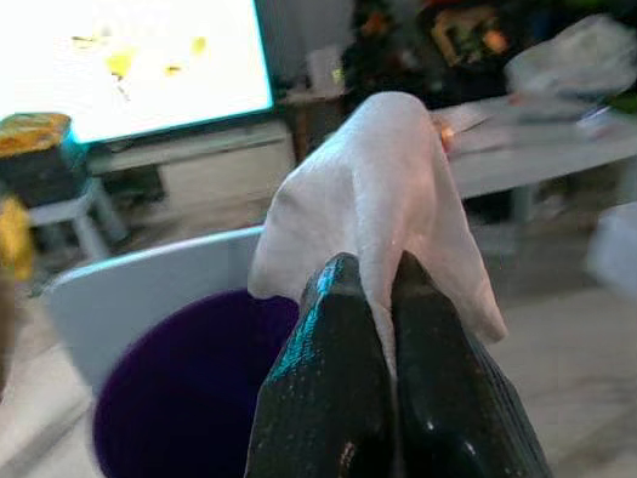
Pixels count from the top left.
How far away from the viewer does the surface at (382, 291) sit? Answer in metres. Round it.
approx. 0.07 meters
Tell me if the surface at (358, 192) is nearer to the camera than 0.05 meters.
nope
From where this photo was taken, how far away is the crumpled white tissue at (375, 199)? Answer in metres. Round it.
approx. 0.09 meters
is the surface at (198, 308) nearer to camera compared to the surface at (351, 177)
nope
